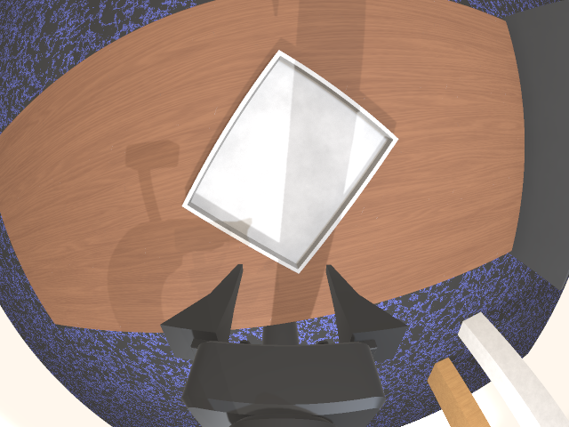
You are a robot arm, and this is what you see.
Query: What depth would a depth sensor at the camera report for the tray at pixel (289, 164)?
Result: Somewhere near 33.5 cm.
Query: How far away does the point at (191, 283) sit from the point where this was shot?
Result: 39.9 cm from the camera.
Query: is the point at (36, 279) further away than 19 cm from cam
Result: Yes
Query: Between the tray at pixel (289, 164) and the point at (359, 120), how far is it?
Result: Roughly 12.3 cm.
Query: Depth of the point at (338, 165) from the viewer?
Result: Maybe 33.9 cm.
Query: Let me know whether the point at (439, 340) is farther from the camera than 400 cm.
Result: No
